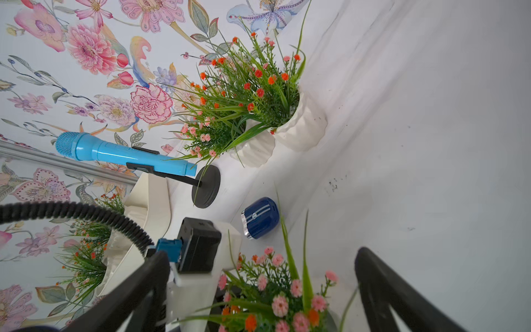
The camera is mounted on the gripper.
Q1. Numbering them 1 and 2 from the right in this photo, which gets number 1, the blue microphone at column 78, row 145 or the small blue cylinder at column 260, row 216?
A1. the small blue cylinder

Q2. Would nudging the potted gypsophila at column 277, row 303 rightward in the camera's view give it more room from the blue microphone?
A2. yes

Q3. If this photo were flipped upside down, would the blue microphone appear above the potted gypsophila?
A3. no

